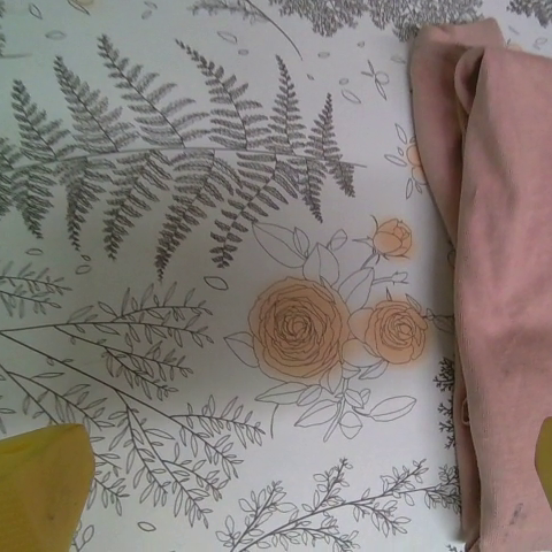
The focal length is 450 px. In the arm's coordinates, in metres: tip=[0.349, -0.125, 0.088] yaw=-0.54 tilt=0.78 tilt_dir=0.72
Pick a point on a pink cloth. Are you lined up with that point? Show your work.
Pink cloth: at (545, 152)
Where the gripper would land if lowered vertically: (254, 426)
Error right in the image ≈ 0.118 m
Error up in the image ≈ 0.110 m
Image right, in the arm's axes = (cos(yaw), sin(yaw)) = (cos(-0.54), sin(-0.54)) = (0.858, -0.514)
Image up, in the arm's axes = (-sin(yaw), cos(yaw)) = (0.514, 0.858)
Move = error right × image right + error up × image up = 0.118 × (0.858, -0.514) + 0.110 × (0.514, 0.858) = (0.158, 0.034) m
New position = tip + move = (0.349, -0.125) + (0.158, 0.034) = (0.507, -0.091) m
Distance to move = √(0.158² + 0.034²) = 0.162 m
Lined up (within 0.02 m)? 0.162 ≥ 0.02, so no
